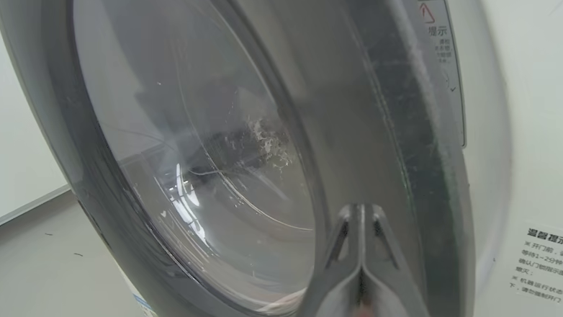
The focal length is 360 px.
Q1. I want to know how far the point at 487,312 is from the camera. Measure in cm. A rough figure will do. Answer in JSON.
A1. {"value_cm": 21}

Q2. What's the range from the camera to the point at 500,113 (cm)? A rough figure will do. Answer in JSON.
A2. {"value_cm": 18}

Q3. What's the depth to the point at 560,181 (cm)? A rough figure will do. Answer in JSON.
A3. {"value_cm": 16}

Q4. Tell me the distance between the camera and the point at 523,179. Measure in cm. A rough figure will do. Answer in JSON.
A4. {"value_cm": 18}

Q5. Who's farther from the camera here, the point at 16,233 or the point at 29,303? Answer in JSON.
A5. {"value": "point at 16,233"}

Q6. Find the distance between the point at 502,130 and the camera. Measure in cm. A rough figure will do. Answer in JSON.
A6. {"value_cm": 18}

